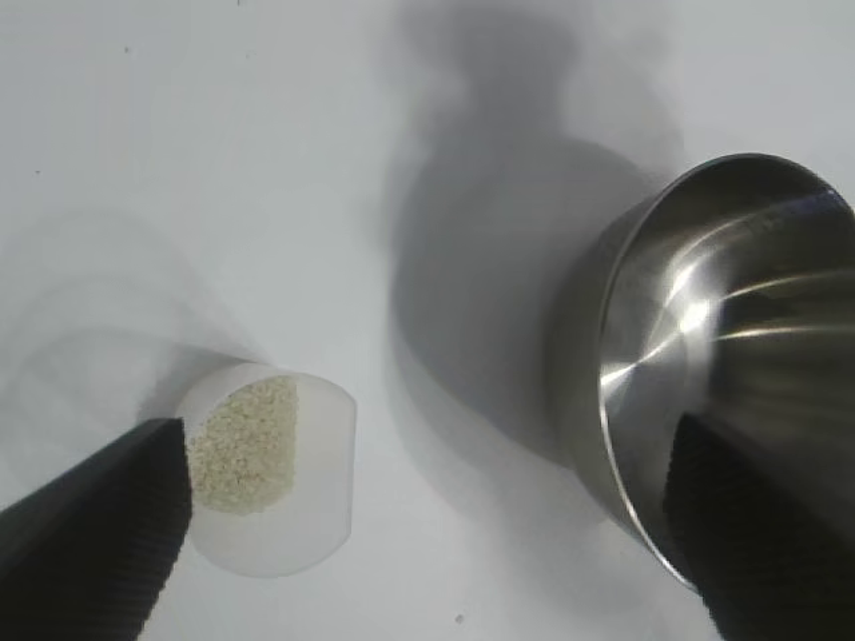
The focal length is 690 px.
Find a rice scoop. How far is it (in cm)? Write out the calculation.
Position in the image: (274, 470)
Endpoints: (243, 386), (243, 514)
Size in the image = 514 - 386 = 128 px
Real size ≈ 5.6 cm
Depth = focal length × real size / size in the image = 690 × 5.6 / 128 = 30.2 cm
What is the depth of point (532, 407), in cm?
37.8
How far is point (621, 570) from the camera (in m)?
0.412
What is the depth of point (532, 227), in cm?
37.5
